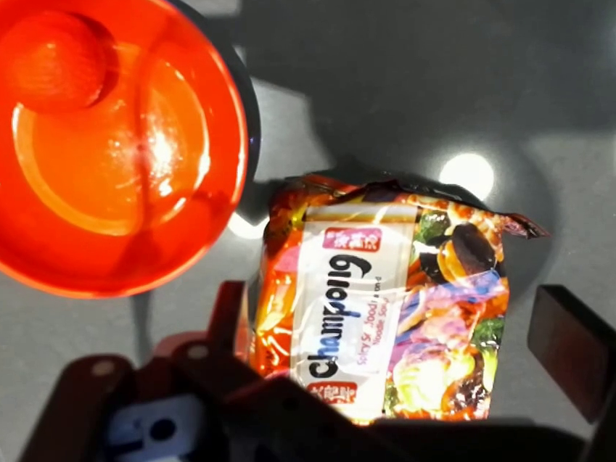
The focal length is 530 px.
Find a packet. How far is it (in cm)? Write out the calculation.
Location: (384, 299)
Opposite edges: (261, 265), (500, 338)
Size in the image = √((500 − 261)² + (338 − 265)²) = 250 px
Physical size ≈ 13.2 cm
Depth = focal length × physical size ÷ size in the image = 530 × 13.2 ÷ 250 = 28.0 cm
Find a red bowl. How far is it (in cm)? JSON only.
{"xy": [88, 194], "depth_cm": 28.5}
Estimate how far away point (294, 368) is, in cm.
28.3
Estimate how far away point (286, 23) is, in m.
0.269
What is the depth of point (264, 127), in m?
0.283
